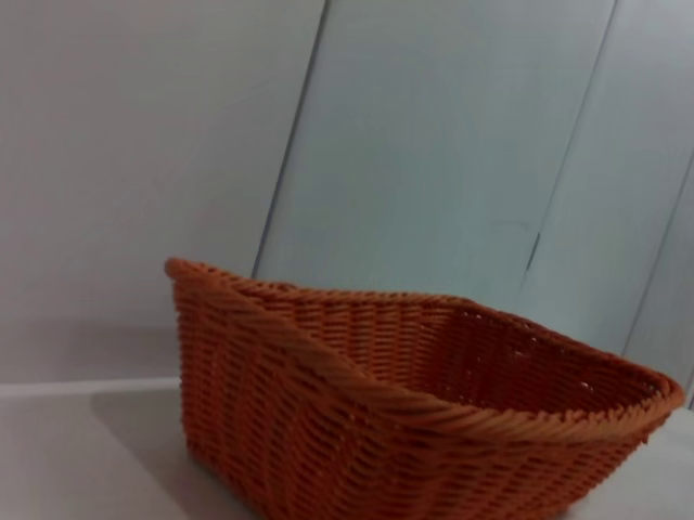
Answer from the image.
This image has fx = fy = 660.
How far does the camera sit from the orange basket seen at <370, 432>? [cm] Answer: 28.7 cm
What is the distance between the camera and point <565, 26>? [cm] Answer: 63.3 cm
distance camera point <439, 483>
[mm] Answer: 293 mm
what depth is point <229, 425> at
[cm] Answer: 36.3 cm
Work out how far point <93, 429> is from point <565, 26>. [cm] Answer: 53.9 cm
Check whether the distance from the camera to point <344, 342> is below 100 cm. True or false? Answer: True
